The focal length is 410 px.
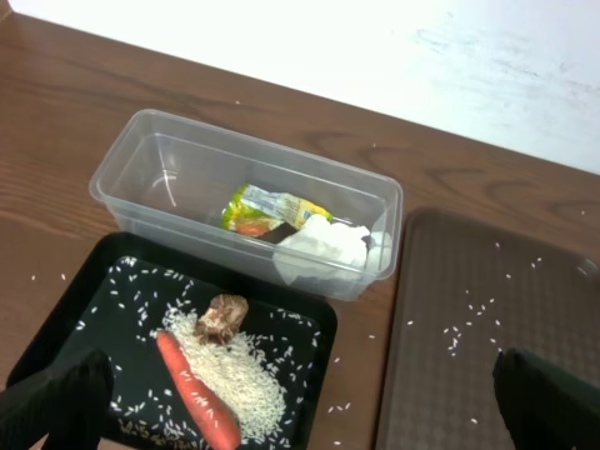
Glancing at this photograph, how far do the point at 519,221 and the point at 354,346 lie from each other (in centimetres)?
33.3

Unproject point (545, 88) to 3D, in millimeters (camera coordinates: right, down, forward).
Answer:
(356, -199, 578)

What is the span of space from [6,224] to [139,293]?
0.181 metres

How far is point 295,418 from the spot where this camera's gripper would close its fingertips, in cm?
35.3

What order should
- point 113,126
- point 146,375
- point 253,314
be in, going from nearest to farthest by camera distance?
point 146,375 → point 253,314 → point 113,126

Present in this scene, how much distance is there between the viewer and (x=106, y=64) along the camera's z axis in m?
0.634

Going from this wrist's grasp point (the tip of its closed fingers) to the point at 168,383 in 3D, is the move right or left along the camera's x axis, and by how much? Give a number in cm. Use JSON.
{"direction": "left", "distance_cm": 13.3}

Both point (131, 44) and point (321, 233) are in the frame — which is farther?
point (131, 44)

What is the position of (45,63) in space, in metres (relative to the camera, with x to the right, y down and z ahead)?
(-0.384, -0.245, 0.615)

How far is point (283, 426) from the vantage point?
40.2 cm

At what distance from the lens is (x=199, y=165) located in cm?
52.0

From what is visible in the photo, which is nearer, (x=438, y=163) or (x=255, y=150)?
(x=255, y=150)

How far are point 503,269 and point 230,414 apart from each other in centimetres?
39.6

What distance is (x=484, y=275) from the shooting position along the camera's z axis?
1.758ft

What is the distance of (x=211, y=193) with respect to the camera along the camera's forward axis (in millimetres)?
535

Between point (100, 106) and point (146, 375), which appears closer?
point (146, 375)

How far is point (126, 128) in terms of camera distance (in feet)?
1.476

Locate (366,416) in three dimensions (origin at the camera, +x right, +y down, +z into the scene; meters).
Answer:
(0.070, 0.201, 0.423)

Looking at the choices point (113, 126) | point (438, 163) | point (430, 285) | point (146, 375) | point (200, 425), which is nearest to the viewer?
point (200, 425)

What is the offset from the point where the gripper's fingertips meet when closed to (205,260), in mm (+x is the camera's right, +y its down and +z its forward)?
(-104, 5, 353)

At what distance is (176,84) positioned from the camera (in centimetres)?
63.3

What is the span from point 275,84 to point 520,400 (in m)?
0.649

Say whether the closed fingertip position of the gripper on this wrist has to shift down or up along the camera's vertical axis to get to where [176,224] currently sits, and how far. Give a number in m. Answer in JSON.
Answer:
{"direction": "up", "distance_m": 0.034}

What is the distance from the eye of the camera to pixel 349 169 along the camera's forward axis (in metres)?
0.472

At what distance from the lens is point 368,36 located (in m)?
0.572

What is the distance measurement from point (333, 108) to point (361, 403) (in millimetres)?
447

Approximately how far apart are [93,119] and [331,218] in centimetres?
36.3
